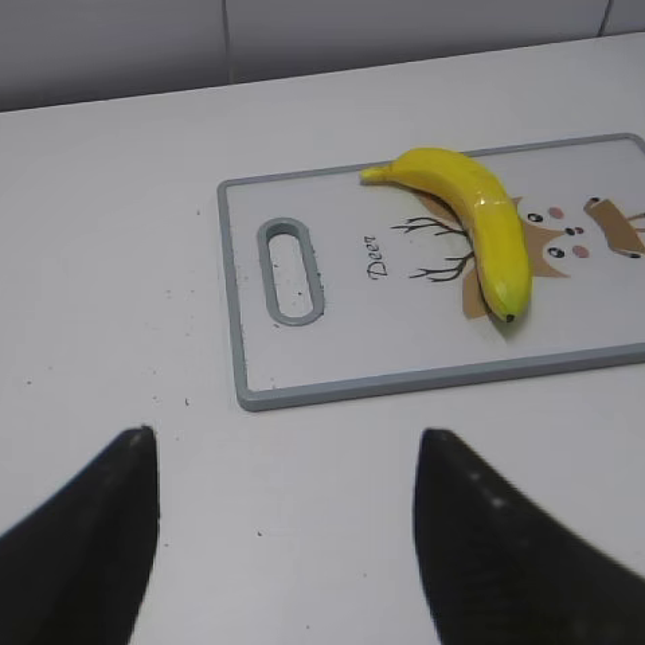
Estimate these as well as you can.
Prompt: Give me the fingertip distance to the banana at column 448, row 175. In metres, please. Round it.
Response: 0.43

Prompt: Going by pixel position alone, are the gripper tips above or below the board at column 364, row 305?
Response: below

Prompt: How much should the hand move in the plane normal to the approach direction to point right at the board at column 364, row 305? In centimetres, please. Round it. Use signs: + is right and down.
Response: 6, 9

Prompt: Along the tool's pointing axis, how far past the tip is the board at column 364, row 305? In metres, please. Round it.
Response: 0.33

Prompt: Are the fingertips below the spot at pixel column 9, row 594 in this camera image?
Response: no

